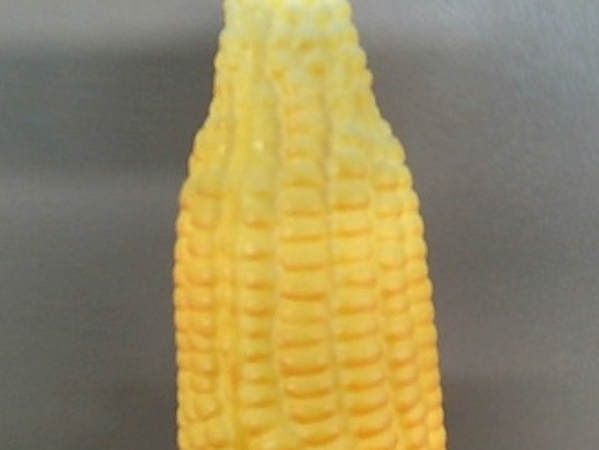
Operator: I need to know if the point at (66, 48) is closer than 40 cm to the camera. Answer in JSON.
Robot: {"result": true}
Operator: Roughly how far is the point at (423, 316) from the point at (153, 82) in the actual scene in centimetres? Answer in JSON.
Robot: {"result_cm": 8.9}
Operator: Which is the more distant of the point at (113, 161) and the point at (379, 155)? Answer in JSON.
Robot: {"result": "point at (113, 161)"}
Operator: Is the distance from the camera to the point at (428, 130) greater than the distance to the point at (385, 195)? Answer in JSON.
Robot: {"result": true}
